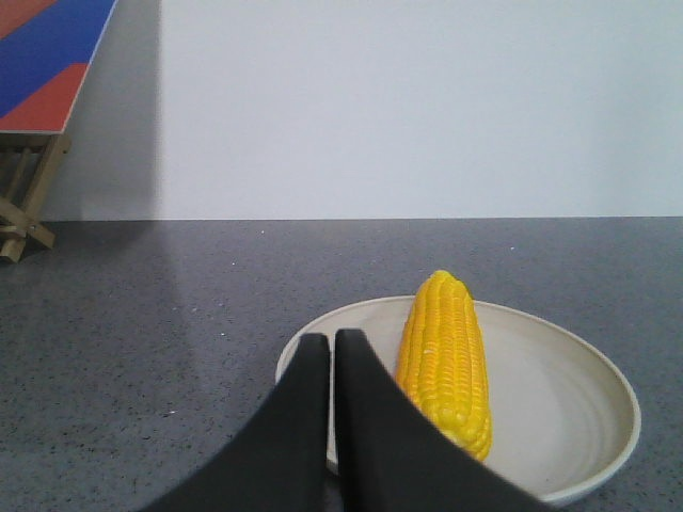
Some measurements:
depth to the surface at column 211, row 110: 653mm
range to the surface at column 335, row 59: 631mm
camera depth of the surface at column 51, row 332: 410mm
